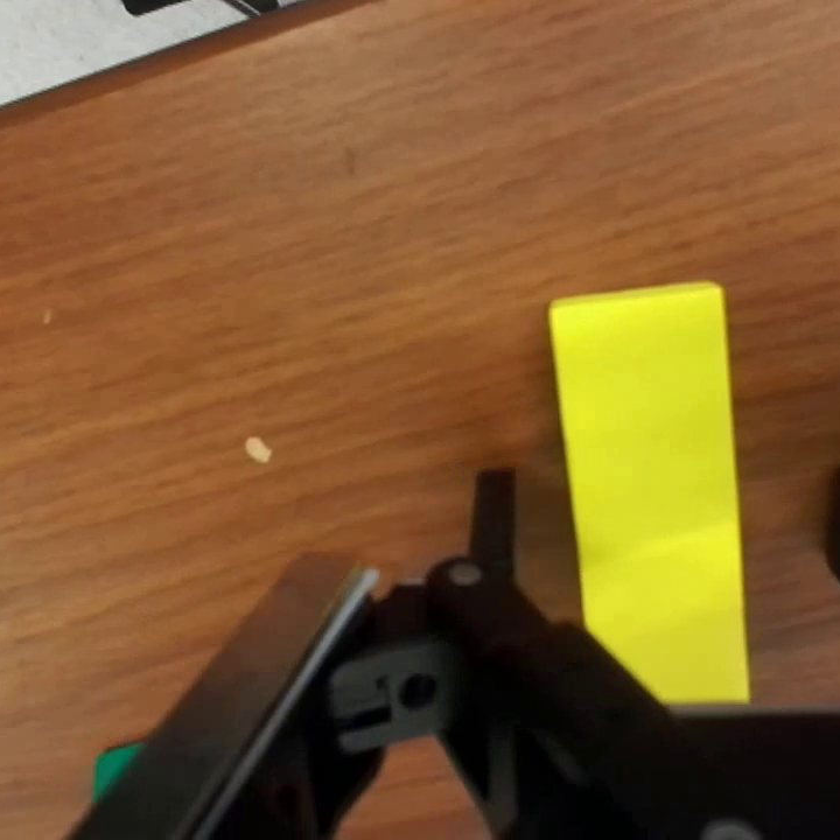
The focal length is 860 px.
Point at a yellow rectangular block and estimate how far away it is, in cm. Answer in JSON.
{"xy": [639, 340], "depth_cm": 15.6}
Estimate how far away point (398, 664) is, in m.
0.113
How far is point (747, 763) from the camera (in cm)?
8.6
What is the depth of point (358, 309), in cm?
16.9
